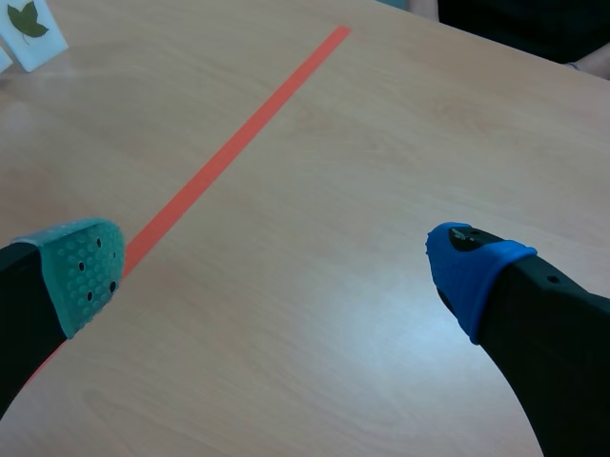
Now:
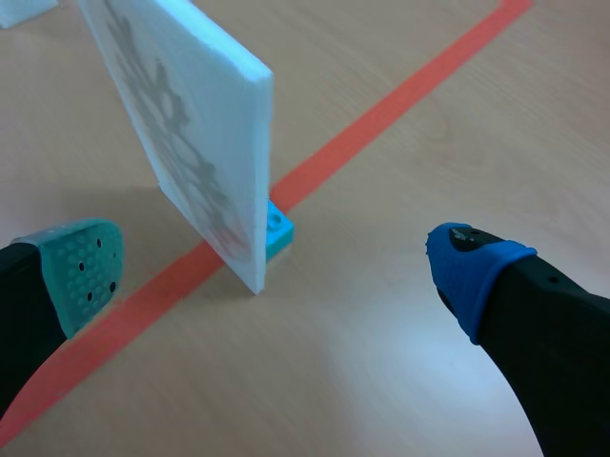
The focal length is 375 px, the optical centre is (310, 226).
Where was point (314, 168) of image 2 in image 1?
[229, 151]
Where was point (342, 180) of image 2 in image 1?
[248, 154]
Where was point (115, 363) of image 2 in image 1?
[132, 276]
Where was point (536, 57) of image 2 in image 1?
[358, 62]
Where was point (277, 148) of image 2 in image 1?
[203, 143]
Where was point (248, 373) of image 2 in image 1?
[213, 264]
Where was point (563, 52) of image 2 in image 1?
[375, 56]
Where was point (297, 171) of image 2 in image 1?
[219, 154]
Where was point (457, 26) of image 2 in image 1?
[306, 51]
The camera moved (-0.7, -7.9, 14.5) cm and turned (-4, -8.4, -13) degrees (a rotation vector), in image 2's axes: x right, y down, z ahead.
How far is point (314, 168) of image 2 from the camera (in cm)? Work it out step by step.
In image 1: (229, 151)
Lens distortion: small
With the camera's turn undone = (229, 151) rotated by (4, 8.4, 13) degrees = (306, 115)
Shift in y = 115 - 168 = -53 px
Pixels from centre = 115 - 226 = -111 px
Depth = (focal length * move down - pixels from centre * move ahead) / shift = (375 * (-7.9) - (-111) * 14.5) / (-53) = (-2962.5 - (-1609.5)) / (-53) = -1353 / (-53) = 25.5 cm
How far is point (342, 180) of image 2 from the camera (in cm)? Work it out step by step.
In image 1: (248, 154)
Lens distortion: small
With the camera's turn undone = (248, 154) rotated by (4, 8.4, 13) degrees = (323, 121)
Shift in y = 121 - 180 = -59 px
Pixels from centre = 121 - 226 = -105 px
Depth = (focal length * move down - pixels from centre * move ahead) / shift = (375 * (-7.9) - (-105) * 14.5) / (-59) = (-2962.5 - (-1522.5)) / (-59) = -1440 / (-59) = 24.4 cm
